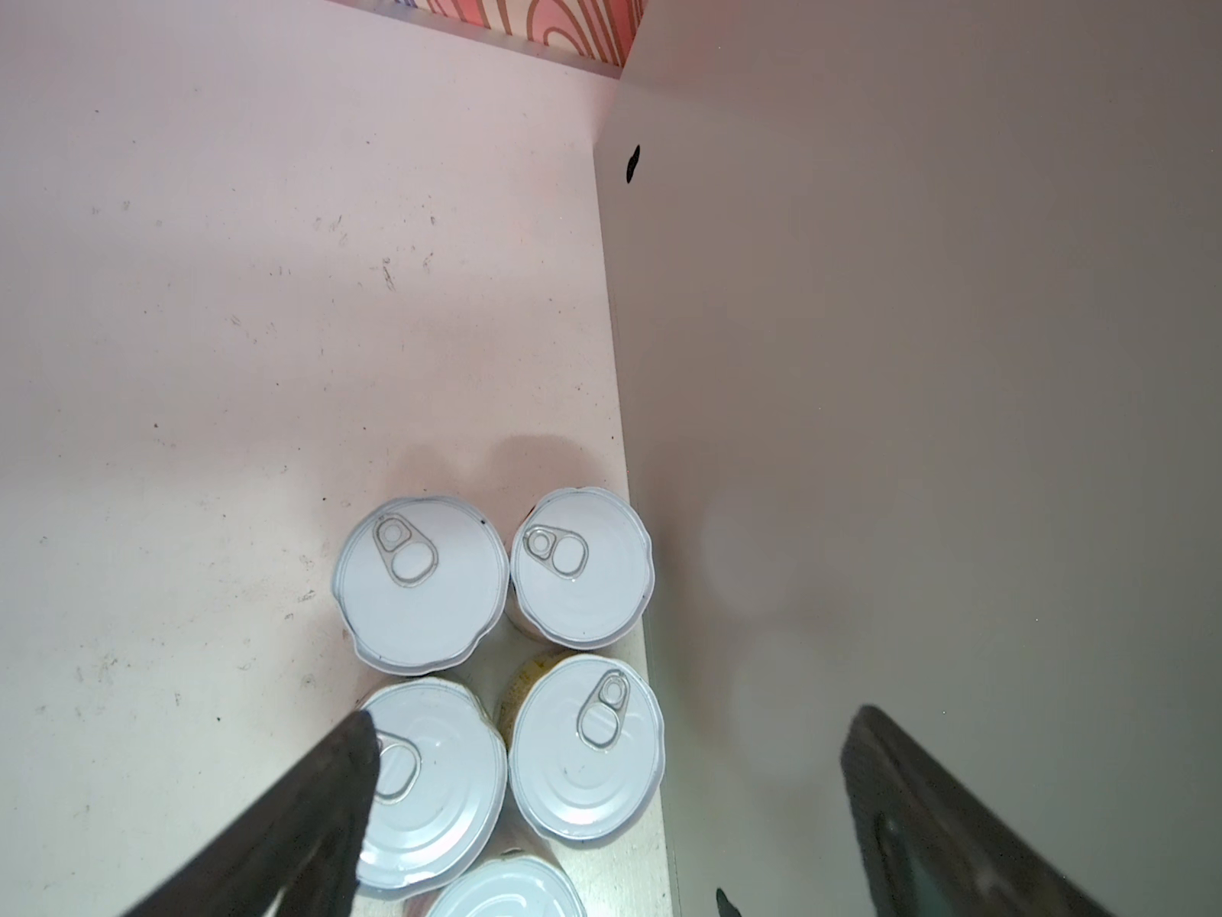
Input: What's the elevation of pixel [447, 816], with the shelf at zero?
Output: It's 60 millimetres up.
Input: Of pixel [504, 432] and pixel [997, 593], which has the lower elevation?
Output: Pixel [504, 432] is lower.
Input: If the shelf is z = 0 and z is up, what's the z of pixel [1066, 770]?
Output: It's 224 millimetres up.
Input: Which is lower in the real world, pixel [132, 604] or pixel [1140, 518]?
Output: Pixel [132, 604] is lower.
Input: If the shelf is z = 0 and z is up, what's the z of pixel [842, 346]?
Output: Its height is 192 millimetres.
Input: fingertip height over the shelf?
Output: I'd estimate 211 millimetres.
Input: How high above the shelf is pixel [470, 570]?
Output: It's 61 millimetres up.
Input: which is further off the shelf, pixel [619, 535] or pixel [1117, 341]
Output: Pixel [1117, 341] is higher.
